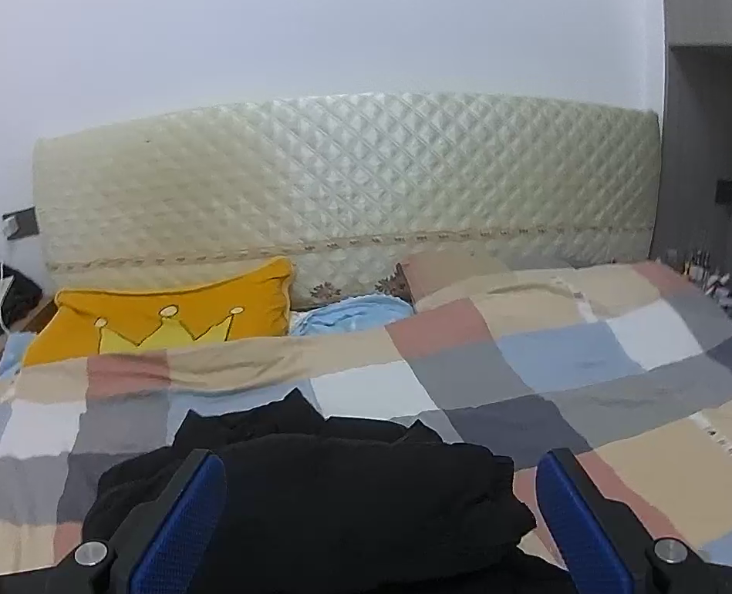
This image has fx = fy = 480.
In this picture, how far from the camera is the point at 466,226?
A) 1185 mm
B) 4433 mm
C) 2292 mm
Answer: A)
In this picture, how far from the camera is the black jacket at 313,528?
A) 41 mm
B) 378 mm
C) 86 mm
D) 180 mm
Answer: B)
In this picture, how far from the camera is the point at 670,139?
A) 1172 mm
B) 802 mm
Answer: A)
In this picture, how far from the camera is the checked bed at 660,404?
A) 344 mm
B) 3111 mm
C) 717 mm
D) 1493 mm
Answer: C)
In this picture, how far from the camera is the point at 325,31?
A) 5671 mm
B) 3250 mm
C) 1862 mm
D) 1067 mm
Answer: D)
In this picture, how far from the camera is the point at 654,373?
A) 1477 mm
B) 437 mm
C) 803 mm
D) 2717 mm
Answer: C)
